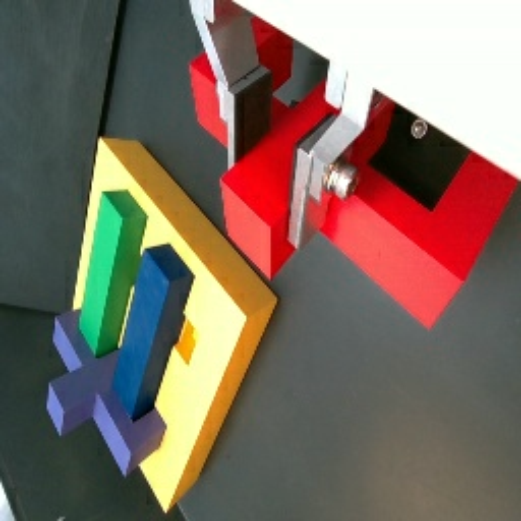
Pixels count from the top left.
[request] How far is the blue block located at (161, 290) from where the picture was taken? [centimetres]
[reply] Estimated at 27.2 cm.
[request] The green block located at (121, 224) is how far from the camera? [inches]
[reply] I'd say 11.6 in.
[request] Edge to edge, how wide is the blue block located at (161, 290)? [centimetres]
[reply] I'd say 4.7 cm.
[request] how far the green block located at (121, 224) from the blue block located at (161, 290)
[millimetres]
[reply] approx 67 mm
